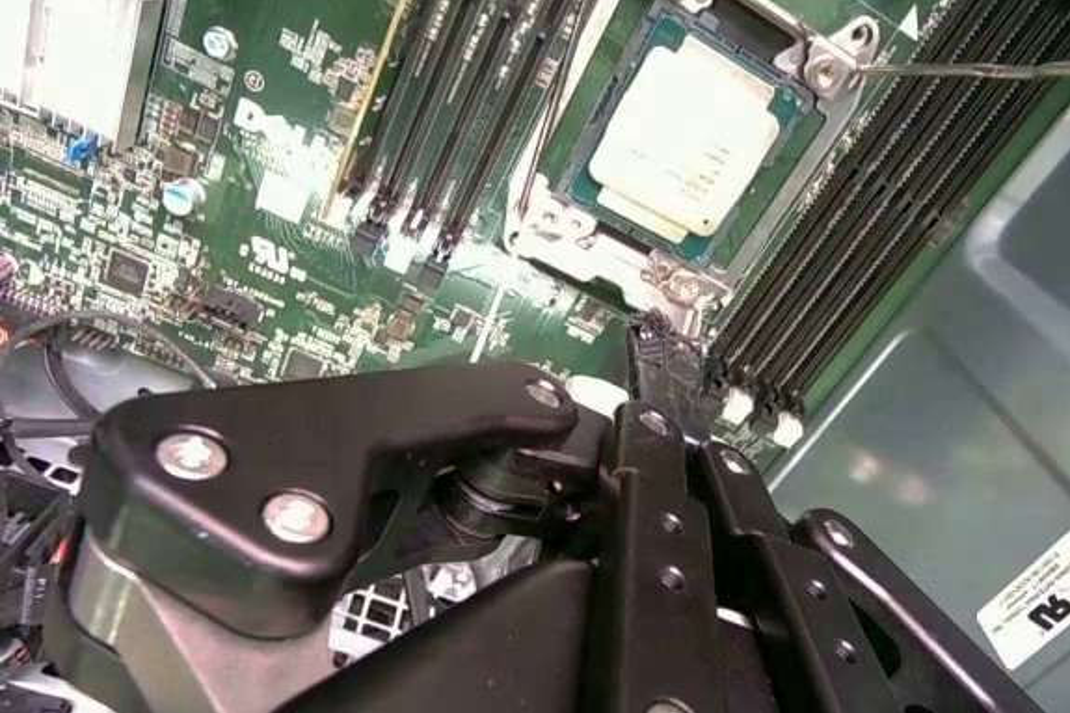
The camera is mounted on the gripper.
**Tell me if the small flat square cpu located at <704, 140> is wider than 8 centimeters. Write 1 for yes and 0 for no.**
0

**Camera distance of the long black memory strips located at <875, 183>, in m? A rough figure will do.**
The long black memory strips located at <875, 183> sits about 0.21 meters away.

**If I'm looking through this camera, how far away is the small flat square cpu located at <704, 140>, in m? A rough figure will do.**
About 0.20 meters from the camera.

